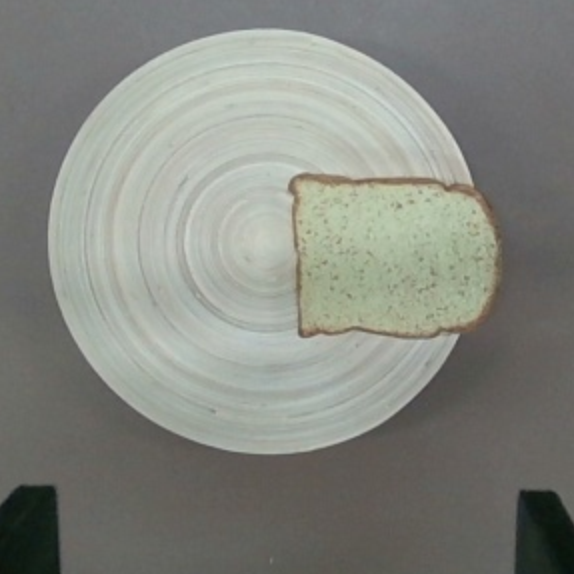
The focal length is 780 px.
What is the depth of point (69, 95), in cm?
55.8
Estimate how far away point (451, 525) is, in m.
0.61
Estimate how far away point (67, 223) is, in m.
0.54
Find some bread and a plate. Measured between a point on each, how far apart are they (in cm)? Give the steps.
Bread: at (395, 255), depth ≈ 52.9 cm
Plate: at (195, 325), depth ≈ 56.9 cm
Gap across the image ≈ 15.3 cm
Depth gap = 56.9 - 52.9 = 4.0 cm
Total distance = √(gap across the image² + depth gap²) = √(15.3² + 4.0²) = 15.8 cm
